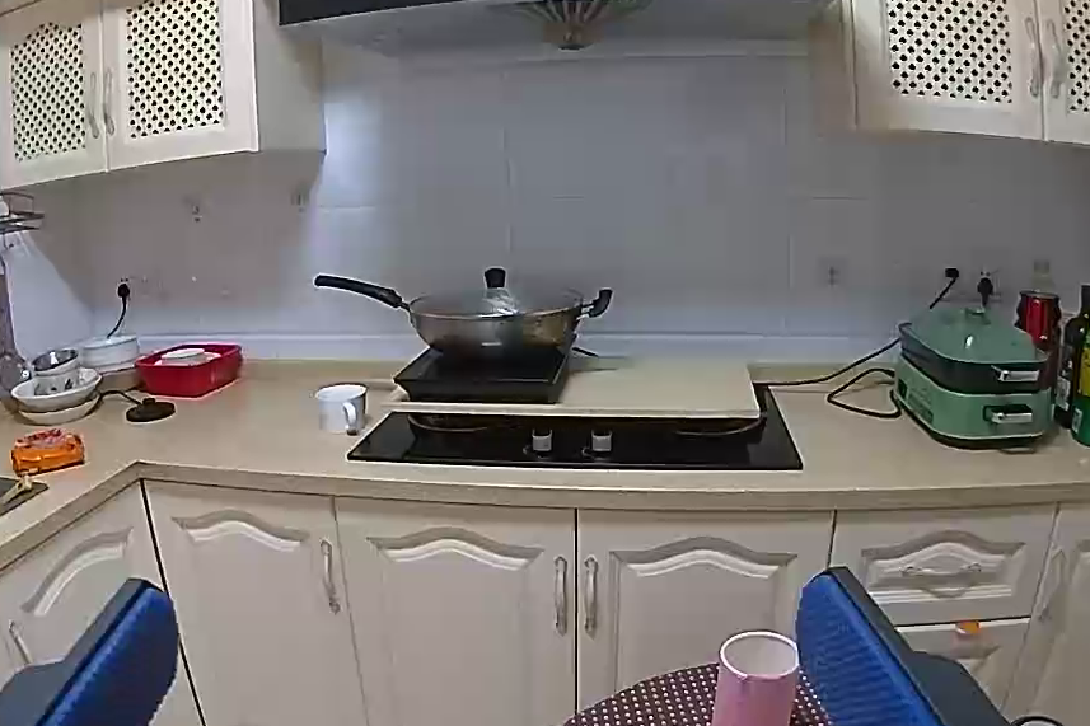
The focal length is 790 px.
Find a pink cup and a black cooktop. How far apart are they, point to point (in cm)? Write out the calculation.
Pink cup: at (761, 663), depth ≈ 70.5 cm
Black cooktop: at (407, 439), depth ≈ 139.1 cm
Difference across the image ≈ 44.4 cm
Depth difference = 139.1 - 70.5 = 68.6 cm
Straight-line distance = √(difference across the image² + depth difference²) = √(44.4² + 68.6²) = 81.7 cm
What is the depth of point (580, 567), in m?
1.200
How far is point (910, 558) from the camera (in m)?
1.077
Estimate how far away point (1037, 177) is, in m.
1.369
